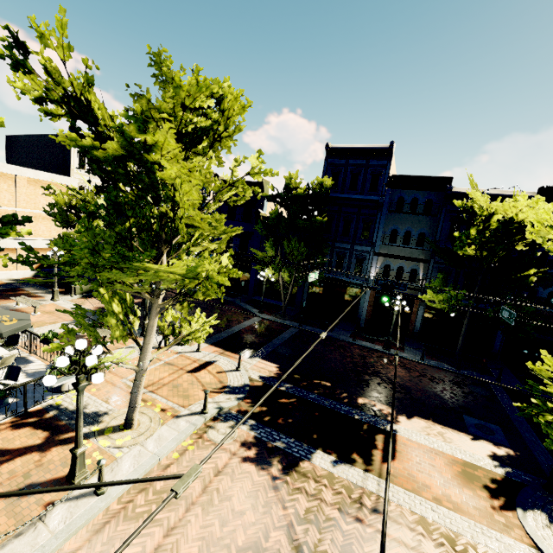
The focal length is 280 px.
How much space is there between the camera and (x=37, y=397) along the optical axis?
9.56 metres

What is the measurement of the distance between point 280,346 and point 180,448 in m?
9.12

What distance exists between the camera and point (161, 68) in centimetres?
548

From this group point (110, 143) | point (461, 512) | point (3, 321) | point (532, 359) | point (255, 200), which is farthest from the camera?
point (255, 200)

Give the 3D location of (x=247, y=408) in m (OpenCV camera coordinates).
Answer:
(-1.13, 5.13, 10.77)

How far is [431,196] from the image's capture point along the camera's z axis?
2048 cm

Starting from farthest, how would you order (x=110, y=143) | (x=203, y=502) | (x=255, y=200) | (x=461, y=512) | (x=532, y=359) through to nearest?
(x=255, y=200)
(x=532, y=359)
(x=461, y=512)
(x=203, y=502)
(x=110, y=143)

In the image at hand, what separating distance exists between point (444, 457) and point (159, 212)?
12.0 meters

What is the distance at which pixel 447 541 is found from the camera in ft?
22.4

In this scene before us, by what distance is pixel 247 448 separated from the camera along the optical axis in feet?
28.9

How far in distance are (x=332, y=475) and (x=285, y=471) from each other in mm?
1409

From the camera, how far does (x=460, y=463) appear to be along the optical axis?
944 cm

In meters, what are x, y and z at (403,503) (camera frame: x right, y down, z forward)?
(3.53, 6.29, 7.66)

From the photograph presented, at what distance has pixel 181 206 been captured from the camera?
517 centimetres

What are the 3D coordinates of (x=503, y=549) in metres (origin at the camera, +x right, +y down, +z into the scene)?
(5.59, 6.71, 6.81)

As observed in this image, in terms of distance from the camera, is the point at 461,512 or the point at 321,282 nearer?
the point at 461,512

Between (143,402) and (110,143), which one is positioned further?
(143,402)

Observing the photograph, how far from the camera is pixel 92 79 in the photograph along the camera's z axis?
4895 mm

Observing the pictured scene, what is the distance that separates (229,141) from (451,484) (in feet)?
40.2

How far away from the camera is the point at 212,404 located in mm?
10492

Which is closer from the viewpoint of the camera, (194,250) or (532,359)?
(194,250)

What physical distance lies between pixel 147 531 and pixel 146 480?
6.30 m

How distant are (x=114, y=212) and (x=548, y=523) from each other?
13750 mm
